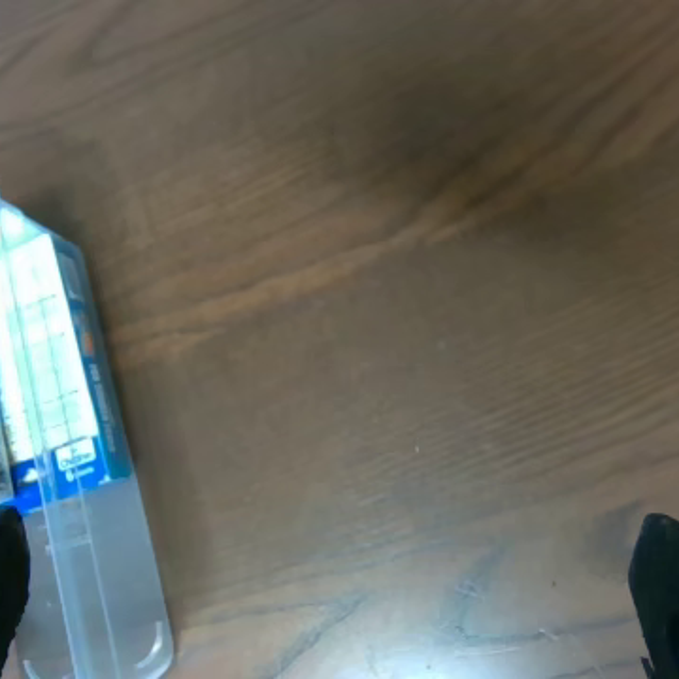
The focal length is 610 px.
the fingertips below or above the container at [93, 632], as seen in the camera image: above
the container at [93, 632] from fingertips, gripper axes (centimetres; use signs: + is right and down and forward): [-12.9, 21.3, 16.2]
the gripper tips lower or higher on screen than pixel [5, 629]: higher
